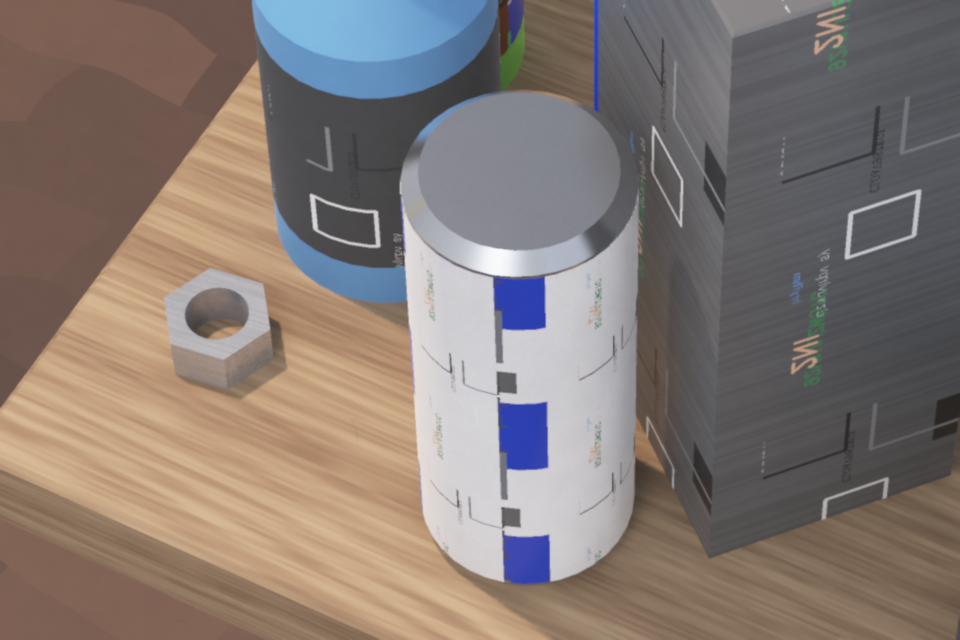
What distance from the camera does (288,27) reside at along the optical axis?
0.906 metres

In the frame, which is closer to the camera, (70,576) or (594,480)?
(594,480)

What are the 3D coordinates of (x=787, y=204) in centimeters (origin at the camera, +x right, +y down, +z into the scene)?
(6.7, -2.5, 82.4)

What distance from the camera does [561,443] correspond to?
2.872 feet

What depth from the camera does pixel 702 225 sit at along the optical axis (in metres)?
0.838

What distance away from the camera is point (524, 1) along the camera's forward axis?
1.040m

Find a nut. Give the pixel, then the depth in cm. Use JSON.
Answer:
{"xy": [216, 304], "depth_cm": 97.3}

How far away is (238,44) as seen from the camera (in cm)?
197.7

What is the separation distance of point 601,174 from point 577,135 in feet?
0.040

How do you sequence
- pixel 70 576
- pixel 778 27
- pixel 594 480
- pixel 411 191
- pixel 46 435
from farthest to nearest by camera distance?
pixel 70 576 > pixel 46 435 > pixel 594 480 > pixel 411 191 > pixel 778 27

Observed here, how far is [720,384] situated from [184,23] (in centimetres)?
114.9

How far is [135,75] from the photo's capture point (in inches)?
77.42

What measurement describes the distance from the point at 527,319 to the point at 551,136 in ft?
0.136

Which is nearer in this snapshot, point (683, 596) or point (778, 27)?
point (778, 27)

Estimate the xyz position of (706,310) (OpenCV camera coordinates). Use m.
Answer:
(0.052, -0.002, 0.858)

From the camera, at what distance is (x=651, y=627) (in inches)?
36.19

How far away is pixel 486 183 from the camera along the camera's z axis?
0.832 m

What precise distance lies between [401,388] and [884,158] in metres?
0.184
